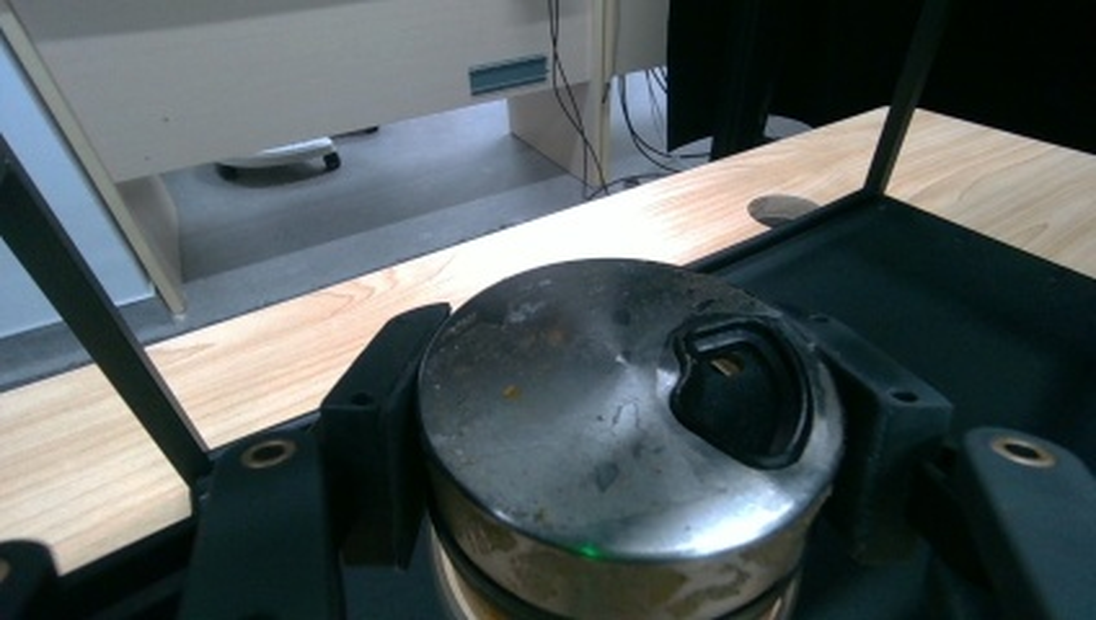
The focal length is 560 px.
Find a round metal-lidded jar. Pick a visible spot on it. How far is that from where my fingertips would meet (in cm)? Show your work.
Where the fingertips would meet: at (595, 348), depth ≈ 11.4 cm
Round metal-lidded jar: at (629, 412), depth ≈ 7.3 cm
Forward = object depth - fingertip depth = 7.3 - 11.4 = -4.1 cm
Right of the fingertips ≈ 0.1 cm
Down from the fingertips ≈ 0.6 cm
Straight-line distance = √(forward² + right² + down²) = √((-4.1)² + 0.1² + 0.6²) = 4.1 cm
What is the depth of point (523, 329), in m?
0.087
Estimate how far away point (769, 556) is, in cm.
6.3
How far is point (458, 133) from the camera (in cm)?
219.9
